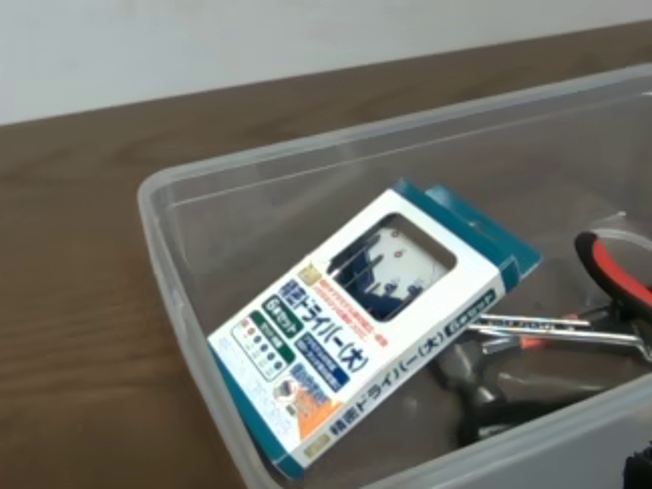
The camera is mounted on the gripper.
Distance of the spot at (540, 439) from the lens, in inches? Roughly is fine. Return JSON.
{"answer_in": 7}
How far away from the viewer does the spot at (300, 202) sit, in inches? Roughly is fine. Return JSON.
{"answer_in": 13}
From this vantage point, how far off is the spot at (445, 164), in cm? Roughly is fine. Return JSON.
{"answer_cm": 35}
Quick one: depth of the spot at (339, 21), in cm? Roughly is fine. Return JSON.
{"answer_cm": 62}
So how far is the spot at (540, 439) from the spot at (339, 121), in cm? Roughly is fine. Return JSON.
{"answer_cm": 41}
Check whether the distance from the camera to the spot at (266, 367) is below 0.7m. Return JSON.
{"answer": true}
